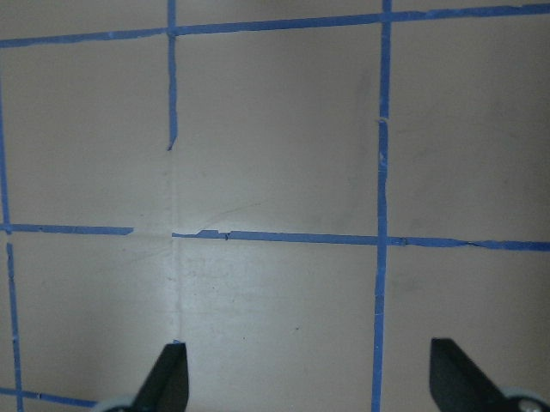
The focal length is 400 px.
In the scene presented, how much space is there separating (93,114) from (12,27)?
6.20 inches

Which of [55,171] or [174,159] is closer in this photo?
[174,159]

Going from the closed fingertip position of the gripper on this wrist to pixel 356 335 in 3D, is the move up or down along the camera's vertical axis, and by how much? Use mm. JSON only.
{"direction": "down", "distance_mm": 92}

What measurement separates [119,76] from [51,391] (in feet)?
1.432

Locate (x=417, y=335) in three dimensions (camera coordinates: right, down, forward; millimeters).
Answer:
(158, 146, 451)

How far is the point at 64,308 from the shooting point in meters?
0.532

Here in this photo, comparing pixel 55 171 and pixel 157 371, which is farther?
pixel 55 171

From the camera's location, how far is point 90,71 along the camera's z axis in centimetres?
49.2

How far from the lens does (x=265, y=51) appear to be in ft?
1.478

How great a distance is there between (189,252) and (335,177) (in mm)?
200

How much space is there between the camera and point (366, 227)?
450 millimetres

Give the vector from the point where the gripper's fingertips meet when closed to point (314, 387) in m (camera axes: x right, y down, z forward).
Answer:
(0.034, 0.160, 0.319)

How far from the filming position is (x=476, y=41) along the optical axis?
1.348ft

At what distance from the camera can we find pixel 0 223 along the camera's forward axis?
0.537 m

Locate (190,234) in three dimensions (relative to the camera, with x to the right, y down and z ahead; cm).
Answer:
(-10.6, 3.5, 48.9)

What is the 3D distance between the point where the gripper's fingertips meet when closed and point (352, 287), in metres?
0.311

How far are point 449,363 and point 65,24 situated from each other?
1.820 feet

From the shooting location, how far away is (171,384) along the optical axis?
0.406 feet

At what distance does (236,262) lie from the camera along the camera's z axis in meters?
0.482

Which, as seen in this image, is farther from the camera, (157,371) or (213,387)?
(213,387)

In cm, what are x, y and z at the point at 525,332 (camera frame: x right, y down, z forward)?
(26.9, 13.7, 43.0)

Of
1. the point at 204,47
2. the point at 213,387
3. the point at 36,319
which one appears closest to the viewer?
the point at 204,47

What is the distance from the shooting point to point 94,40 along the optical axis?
487 millimetres

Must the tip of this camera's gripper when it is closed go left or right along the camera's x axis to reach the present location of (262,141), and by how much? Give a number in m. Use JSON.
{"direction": "left", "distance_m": 0.028}

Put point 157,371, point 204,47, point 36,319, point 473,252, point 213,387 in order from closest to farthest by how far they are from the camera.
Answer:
1. point 157,371
2. point 473,252
3. point 204,47
4. point 213,387
5. point 36,319

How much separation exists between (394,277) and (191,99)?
12.30 inches

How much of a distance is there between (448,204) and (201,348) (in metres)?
0.340
